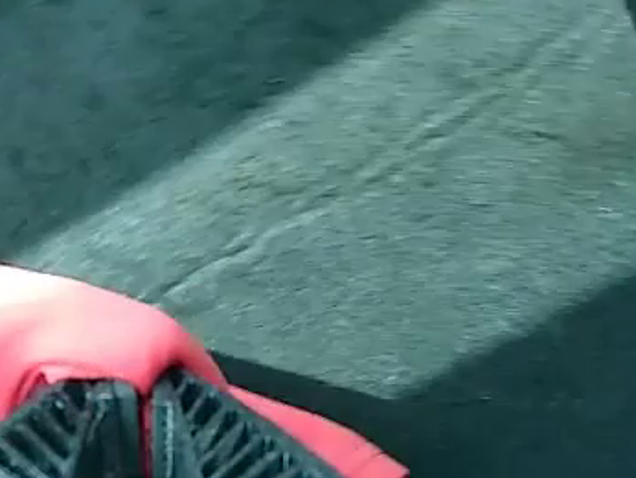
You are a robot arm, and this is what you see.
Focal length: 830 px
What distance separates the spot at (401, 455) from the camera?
Approx. 28.3 cm.
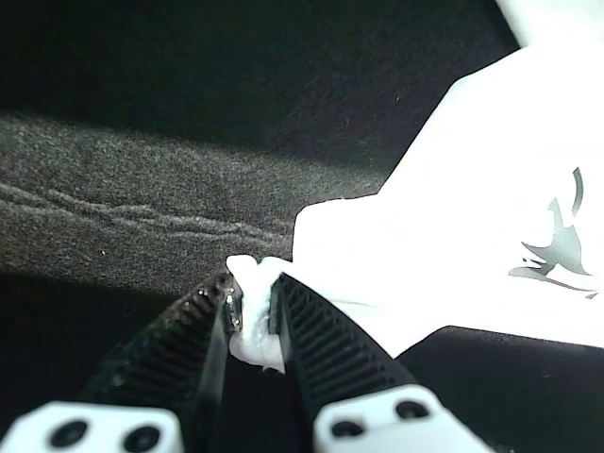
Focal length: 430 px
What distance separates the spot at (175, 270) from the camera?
Approx. 19.7 cm.
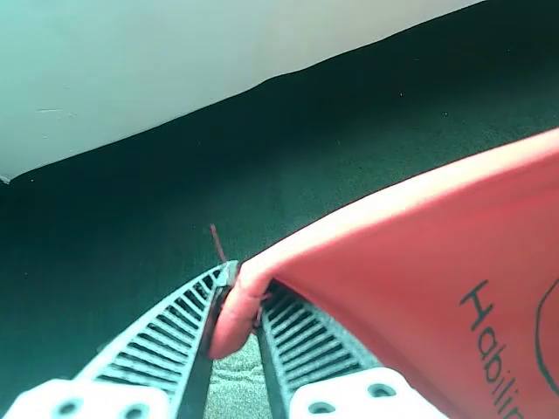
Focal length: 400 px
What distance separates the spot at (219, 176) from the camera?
Approx. 40.5 cm.
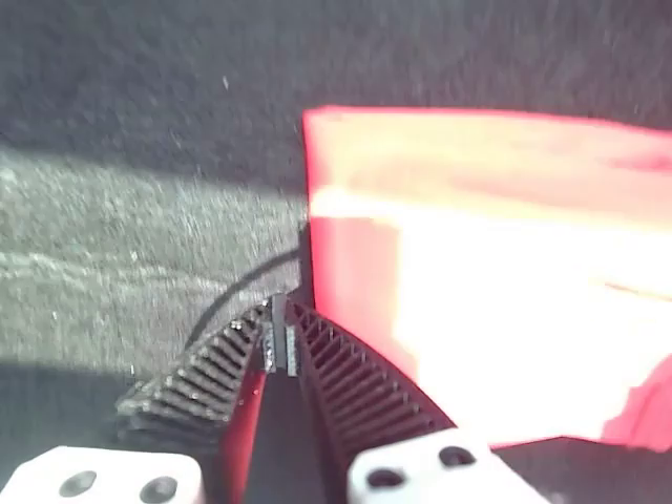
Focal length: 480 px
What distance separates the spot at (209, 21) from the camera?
Approx. 14.2 cm.
